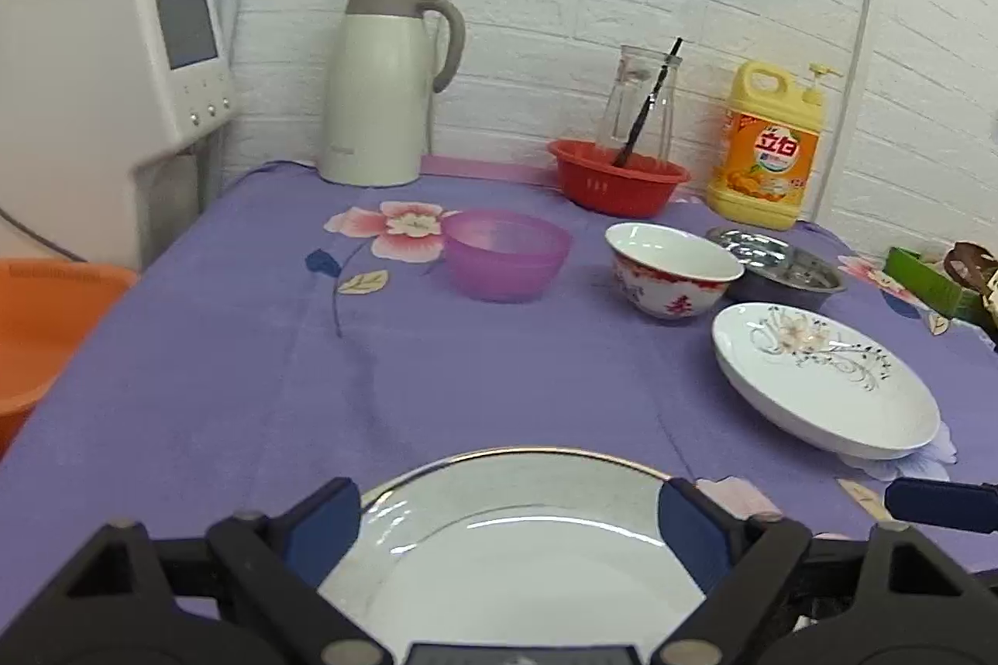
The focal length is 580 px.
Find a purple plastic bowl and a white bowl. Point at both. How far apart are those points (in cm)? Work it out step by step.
Purple plastic bowl: pixel (500, 256), depth ≈ 39.0 cm
White bowl: pixel (672, 274), depth ≈ 39.3 cm
Gap in the image plane ≈ 12.0 cm
Depth gap = 39.3 − 39.0 = 0.3 cm
Straight-line distance = √(gap in the image plane² + depth gap²) = √(12.0² + 0.3²) = 12.0 cm
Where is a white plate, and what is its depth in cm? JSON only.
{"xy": [814, 375], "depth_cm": 39.4}
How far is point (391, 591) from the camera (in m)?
0.188
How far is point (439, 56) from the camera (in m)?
0.642
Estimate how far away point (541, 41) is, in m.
0.708
